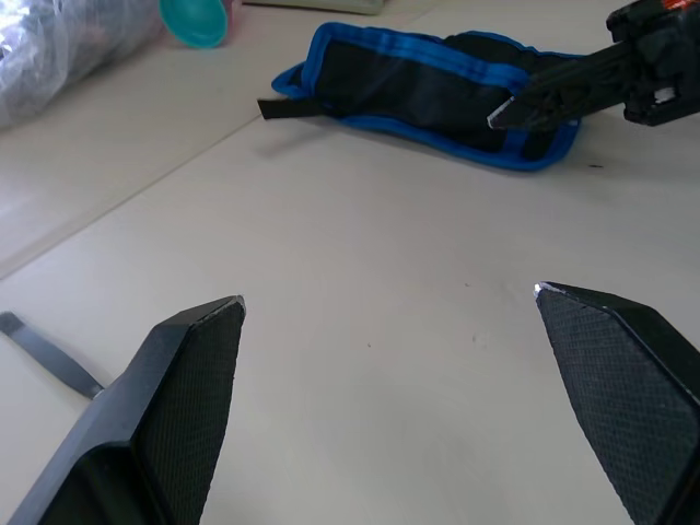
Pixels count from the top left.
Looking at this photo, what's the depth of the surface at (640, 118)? The surface at (640, 118) appears at a camera distance of 22.9 cm.
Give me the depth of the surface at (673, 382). From the lens, the surface at (673, 382) is about 6.0 cm away.
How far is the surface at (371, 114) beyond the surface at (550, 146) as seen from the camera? The extra depth of the surface at (371, 114) over the surface at (550, 146) is 4.5 cm.
